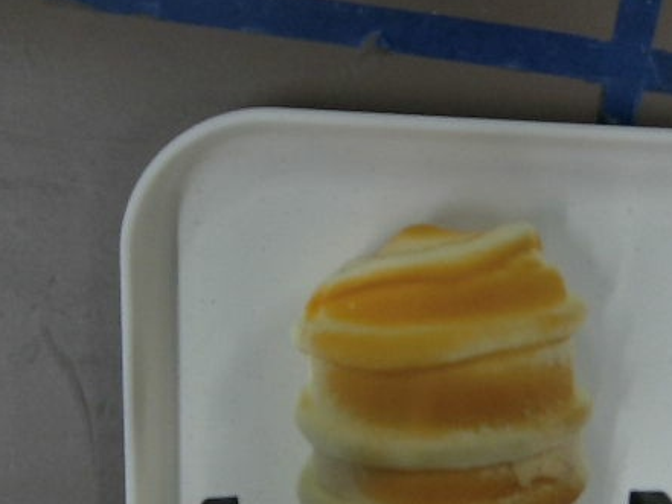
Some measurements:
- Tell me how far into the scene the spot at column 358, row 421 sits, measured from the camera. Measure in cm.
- around 14.6 cm
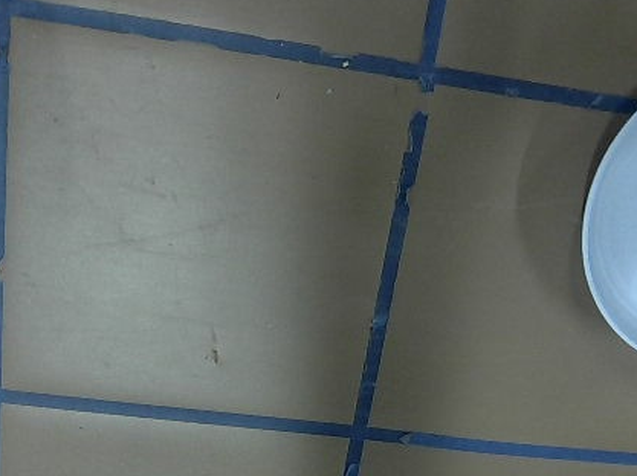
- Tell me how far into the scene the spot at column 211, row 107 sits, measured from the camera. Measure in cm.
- around 41.6 cm
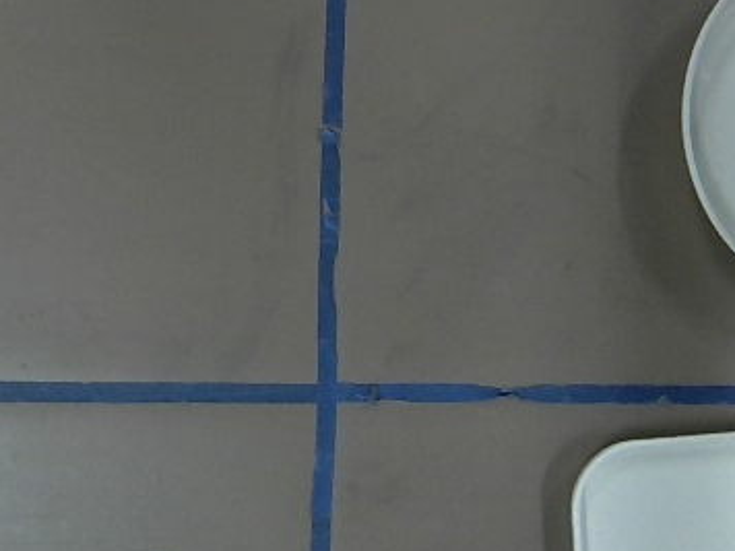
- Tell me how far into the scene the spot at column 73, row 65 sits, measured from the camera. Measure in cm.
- around 47.0 cm
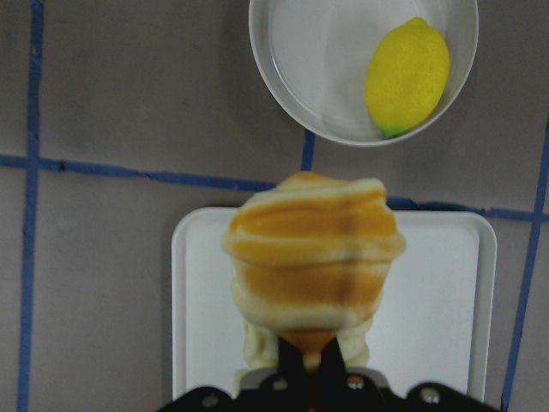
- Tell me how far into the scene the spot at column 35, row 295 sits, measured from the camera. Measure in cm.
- around 35.2 cm
